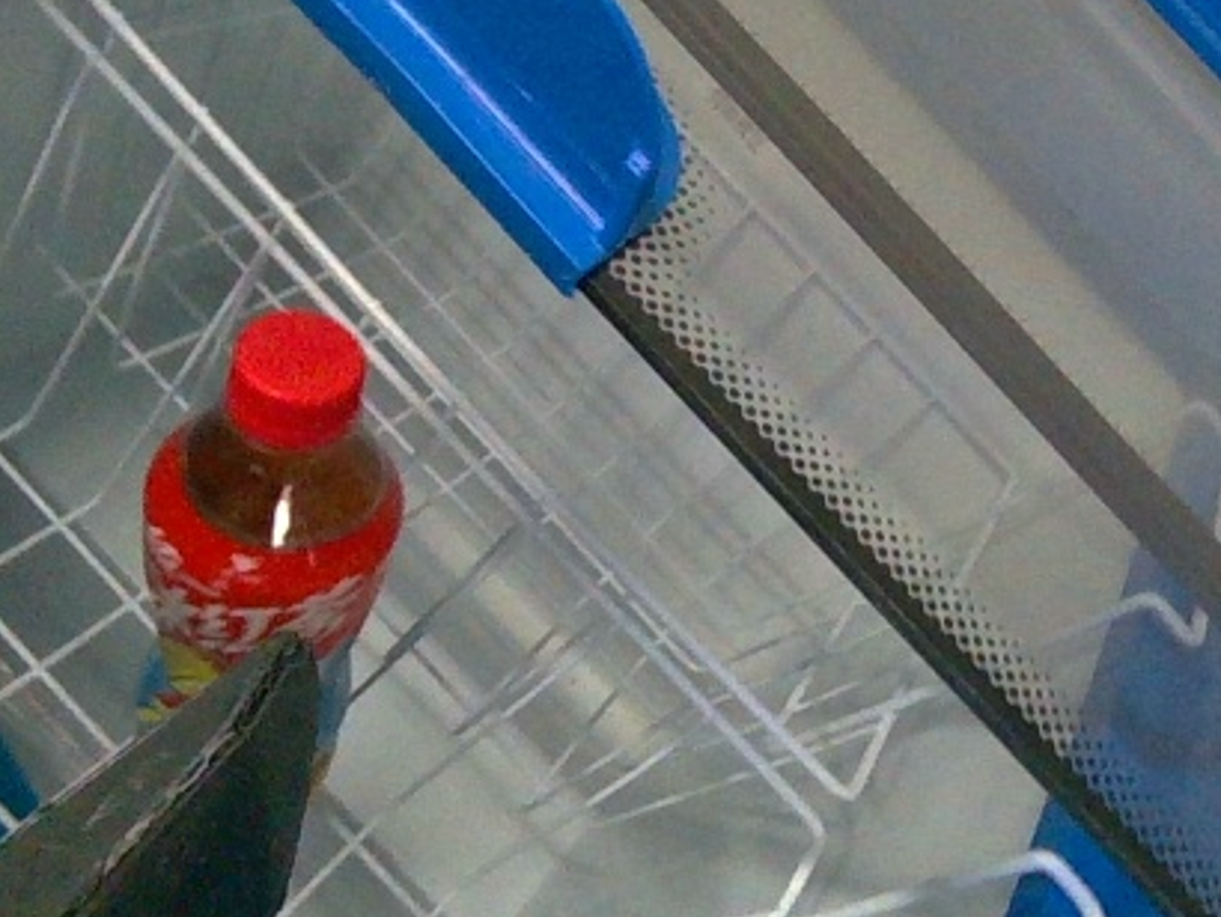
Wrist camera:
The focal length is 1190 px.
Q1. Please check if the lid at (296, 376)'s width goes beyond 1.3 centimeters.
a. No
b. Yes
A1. b.

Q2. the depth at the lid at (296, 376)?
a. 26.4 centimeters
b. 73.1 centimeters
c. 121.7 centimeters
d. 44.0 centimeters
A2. a.

